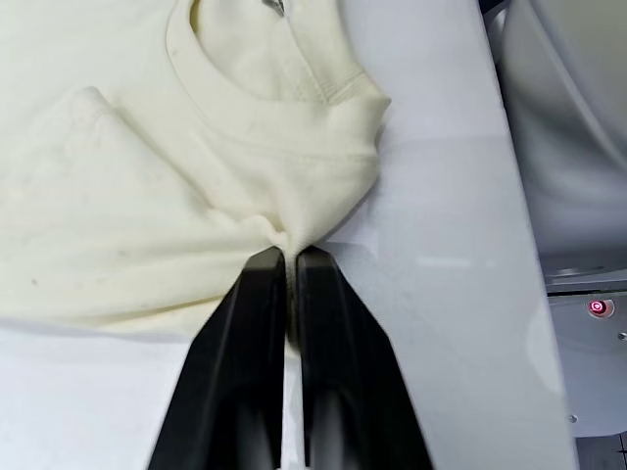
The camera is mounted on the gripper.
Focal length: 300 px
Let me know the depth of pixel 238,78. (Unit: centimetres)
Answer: Approximately 11.6 cm.
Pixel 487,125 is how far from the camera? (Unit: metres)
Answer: I'd say 0.111 m.
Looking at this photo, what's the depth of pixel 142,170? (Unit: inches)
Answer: Pixel 142,170 sits about 4.5 in away.
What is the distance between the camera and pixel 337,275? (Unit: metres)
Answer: 0.072 m or so.
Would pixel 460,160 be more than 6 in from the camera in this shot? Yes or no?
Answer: No
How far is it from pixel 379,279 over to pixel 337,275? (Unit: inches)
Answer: About 1.4 in.
